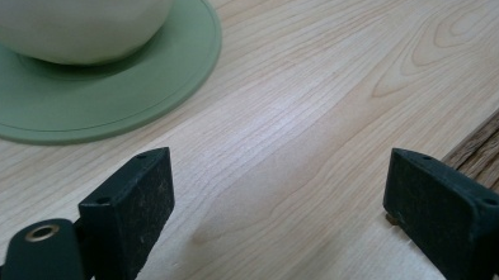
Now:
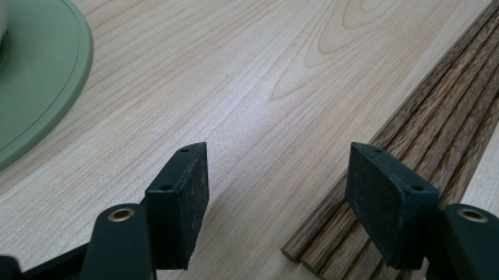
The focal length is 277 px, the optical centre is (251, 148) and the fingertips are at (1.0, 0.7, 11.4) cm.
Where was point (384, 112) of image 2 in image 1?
[474, 119]
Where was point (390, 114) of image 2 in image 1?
[479, 123]
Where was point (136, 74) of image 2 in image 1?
[258, 60]
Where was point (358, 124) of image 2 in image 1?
[450, 127]
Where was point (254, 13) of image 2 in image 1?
[355, 24]
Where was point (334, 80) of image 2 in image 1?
[427, 88]
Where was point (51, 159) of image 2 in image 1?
[193, 116]
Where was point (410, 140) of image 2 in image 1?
out of view
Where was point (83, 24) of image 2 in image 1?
[215, 16]
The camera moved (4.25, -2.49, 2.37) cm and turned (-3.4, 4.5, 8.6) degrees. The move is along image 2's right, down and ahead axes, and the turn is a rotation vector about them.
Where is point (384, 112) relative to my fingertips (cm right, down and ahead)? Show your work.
In image 1: (474, 119)
Lens distortion: small
With the camera's turn undone = (474, 119) rotated by (3.4, -4.5, -8.6) degrees = (435, 74)
Disparity in x = 435 - 384 = 51 px
Pixels from centre = 435 - 251 = 184 px
Depth = (focal length · move right - pixels from centre · move ahead) / disparity = (277 · 4.25 - 184 · 2.37) / 51 = (1177.25 - 436.08) / 51 = 741.17 / 51 = 14.5 cm
Right of the camera = (x - centre x) · depth / focal length = (384 - 251) · 14.5 / 277 = 7.0 cm
Down from the camera = (y - centre y) · depth / focal length = (112 - 148) · 14.5 / 277 = -1.9 cm
From the fingertips = (right, down, depth) - fingertips = (7.0, -1.9, 14.5) - (1.0, 0.7, 11.4) = (6.0, -2.6, 3.1) cm
Would closing now pinch that exact spot? no
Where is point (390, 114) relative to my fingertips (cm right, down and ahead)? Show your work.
In image 1: (479, 123)
Lens distortion: small
With the camera's turn undone = (479, 123) rotated by (3.4, -4.5, -8.6) degrees = (440, 78)
Disparity in x = 440 - 390 = 50 px
Pixels from centre = 440 - 251 = 189 px
Depth = (focal length · move right - pixels from centre · move ahead) / disparity = (277 · 4.25 - 189 · 2.37) / 50 = (1177.25 - 447.93) / 50 = 729.32 / 50 = 14.6 cm
Right of the camera = (x - centre x) · depth / focal length = (390 - 251) · 14.6 / 277 = 7.3 cm
Down from the camera = (y - centre y) · depth / focal length = (114 - 148) · 14.6 / 277 = -1.8 cm
From the fingertips = (right, down, depth) - fingertips = (7.3, -1.8, 14.6) - (1.0, 0.7, 11.4) = (6.3, -2.5, 3.2) cm
Would closing now pinch that exact spot? no
